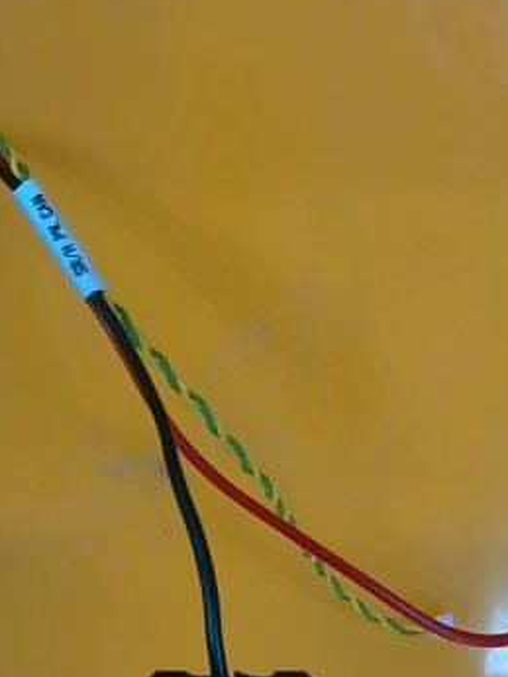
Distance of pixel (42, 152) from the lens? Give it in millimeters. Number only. 151
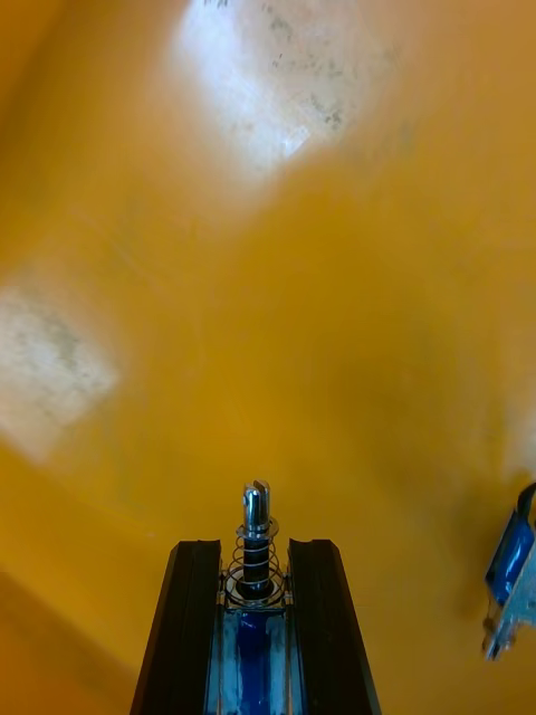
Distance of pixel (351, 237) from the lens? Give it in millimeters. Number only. 117
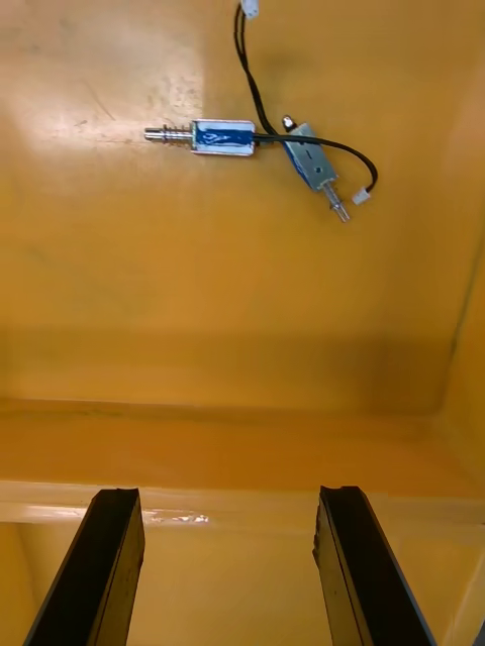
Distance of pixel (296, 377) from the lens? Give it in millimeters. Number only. 251
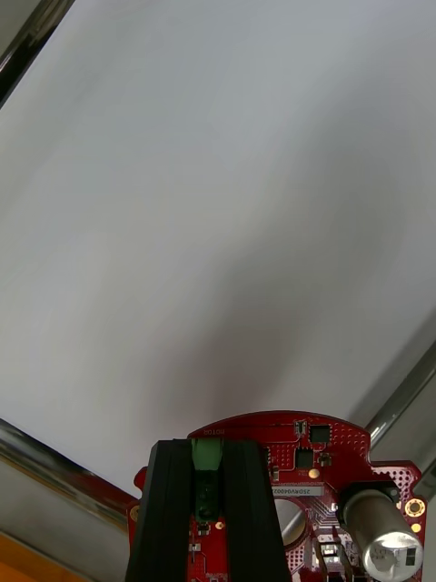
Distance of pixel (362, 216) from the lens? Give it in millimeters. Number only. 158
